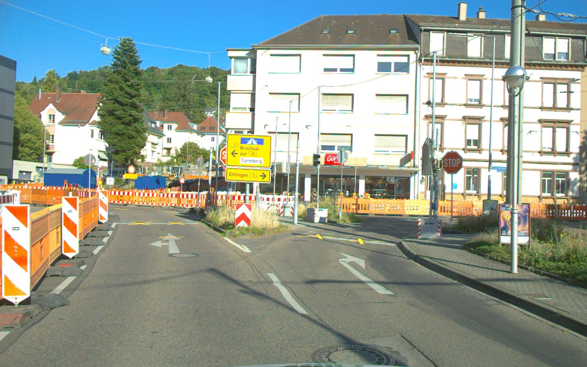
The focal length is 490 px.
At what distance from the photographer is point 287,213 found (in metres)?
26.9

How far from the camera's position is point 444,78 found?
125 feet

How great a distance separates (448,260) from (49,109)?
7995 centimetres

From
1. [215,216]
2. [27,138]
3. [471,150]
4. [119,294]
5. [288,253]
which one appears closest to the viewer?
[119,294]

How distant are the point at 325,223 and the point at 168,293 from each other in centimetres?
1543

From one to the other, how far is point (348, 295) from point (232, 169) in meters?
11.6

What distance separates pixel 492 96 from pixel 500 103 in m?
0.78

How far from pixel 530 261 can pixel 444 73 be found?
30665mm

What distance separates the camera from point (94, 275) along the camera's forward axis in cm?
875

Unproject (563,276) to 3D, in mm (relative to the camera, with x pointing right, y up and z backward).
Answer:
(4588, -1582, -8549)

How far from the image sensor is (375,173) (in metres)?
38.3

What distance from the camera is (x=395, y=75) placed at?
3830 cm

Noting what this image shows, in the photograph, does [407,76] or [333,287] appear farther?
[407,76]

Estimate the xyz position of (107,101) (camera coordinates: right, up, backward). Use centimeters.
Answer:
(-3080, 1208, -7982)

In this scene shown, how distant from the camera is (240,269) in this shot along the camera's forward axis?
9.69 metres

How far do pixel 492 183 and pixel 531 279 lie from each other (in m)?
31.7

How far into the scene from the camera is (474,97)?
125ft

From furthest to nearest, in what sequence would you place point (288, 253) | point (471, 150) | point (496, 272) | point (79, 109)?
point (79, 109), point (471, 150), point (288, 253), point (496, 272)

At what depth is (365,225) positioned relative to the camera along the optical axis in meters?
22.4

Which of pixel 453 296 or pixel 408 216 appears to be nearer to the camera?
pixel 453 296

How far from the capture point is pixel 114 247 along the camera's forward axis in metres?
12.6

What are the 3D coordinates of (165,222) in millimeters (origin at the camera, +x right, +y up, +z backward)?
(-5820, -1740, -21613)
